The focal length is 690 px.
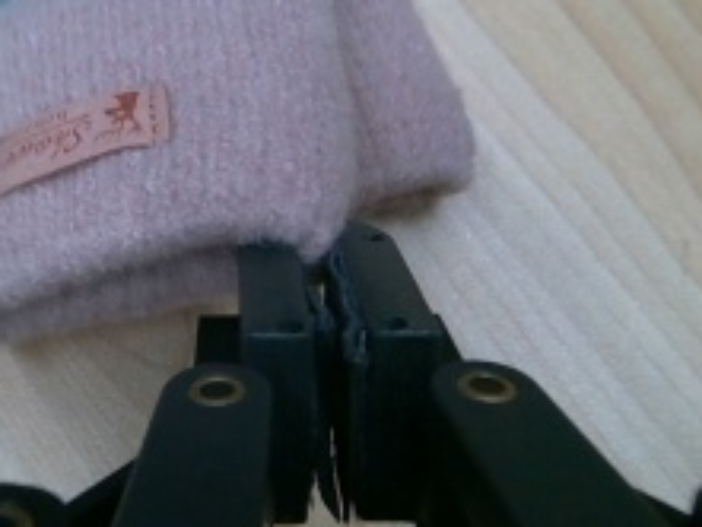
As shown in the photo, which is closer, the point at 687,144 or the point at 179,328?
the point at 179,328

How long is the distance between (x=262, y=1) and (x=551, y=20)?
0.251 feet

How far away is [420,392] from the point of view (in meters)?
0.078

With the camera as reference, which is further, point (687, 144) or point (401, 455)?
point (687, 144)

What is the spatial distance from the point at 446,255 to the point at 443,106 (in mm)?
31

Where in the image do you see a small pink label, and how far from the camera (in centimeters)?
(71, 141), 10.8 centimeters

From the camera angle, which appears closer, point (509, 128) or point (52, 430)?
point (52, 430)

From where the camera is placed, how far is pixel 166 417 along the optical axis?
0.212ft

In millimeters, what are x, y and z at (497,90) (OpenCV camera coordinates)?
(32, -39, 159)

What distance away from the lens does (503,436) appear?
66 millimetres

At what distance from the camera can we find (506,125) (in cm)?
15.7

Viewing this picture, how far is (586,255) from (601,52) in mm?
49

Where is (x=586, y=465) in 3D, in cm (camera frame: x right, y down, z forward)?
(2.0, 1.7, 6.3)

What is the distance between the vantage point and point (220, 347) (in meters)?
0.088

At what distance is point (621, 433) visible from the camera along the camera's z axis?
5.84 inches

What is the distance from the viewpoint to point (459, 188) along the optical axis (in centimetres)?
15.0

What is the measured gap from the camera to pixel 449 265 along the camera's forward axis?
0.148 meters
